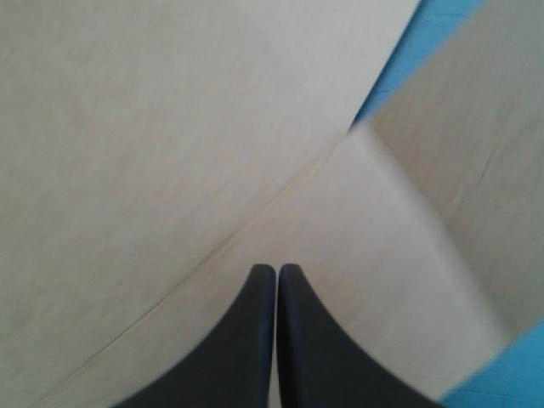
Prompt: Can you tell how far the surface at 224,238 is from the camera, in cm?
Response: Roughly 19.5 cm from the viewpoint.

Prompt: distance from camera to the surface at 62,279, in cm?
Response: Maybe 20.5 cm.

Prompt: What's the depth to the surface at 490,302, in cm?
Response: Roughly 17.6 cm from the viewpoint.

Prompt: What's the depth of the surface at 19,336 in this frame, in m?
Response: Approximately 0.206 m.

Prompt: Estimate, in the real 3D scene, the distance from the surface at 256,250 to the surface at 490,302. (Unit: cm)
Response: Looks like 10.1 cm.

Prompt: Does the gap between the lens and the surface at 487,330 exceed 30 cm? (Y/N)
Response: N

